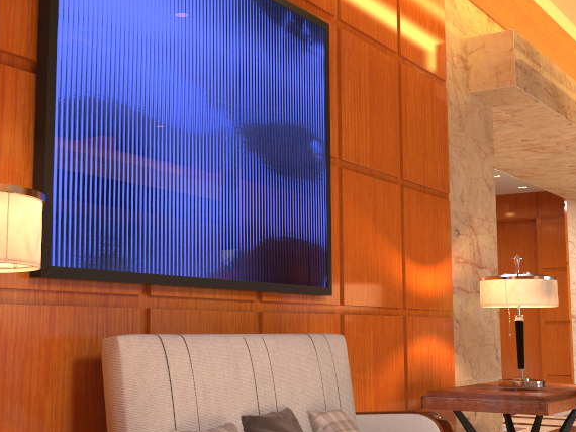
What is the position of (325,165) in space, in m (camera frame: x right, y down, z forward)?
(0.20, -0.26, 4.70)

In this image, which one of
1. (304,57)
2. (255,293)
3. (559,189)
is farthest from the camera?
(559,189)

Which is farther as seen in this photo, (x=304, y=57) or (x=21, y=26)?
(x=304, y=57)

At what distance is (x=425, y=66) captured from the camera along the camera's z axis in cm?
608

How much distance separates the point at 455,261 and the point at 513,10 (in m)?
2.71

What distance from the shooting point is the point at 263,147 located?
4197mm

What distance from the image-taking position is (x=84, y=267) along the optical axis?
3.14 meters

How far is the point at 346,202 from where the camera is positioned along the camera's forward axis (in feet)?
16.3

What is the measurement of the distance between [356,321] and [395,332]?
1.66ft

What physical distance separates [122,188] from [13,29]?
704 mm

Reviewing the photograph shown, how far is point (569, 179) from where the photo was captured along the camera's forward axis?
10.9 meters

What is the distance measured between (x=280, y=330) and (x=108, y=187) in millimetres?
1370

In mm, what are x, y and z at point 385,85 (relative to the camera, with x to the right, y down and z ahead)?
(592, -796, 5509)

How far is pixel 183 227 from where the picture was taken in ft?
12.0

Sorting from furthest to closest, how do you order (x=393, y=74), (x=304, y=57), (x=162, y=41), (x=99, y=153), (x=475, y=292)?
(x=475, y=292) → (x=393, y=74) → (x=304, y=57) → (x=162, y=41) → (x=99, y=153)

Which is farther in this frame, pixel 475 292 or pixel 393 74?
pixel 475 292

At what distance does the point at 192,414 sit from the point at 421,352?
276cm

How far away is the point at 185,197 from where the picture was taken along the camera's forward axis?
3.67m

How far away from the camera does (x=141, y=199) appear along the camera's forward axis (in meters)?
3.43

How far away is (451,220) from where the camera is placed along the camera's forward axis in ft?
20.9

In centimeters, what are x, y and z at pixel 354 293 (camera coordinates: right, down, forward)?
(36, 43, 497)

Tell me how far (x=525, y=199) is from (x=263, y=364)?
11221 mm

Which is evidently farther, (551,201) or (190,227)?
(551,201)
